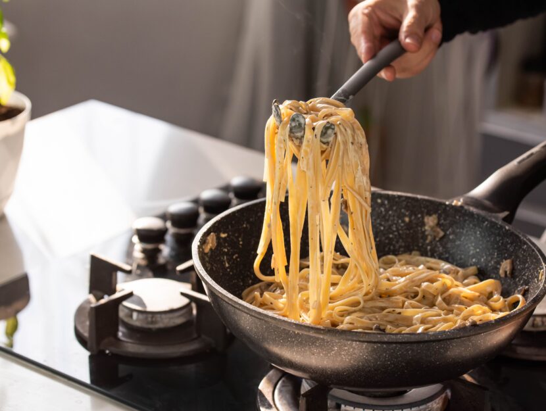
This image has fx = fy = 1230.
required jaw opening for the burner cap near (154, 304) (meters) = 0.07
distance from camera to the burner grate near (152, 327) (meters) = 1.23
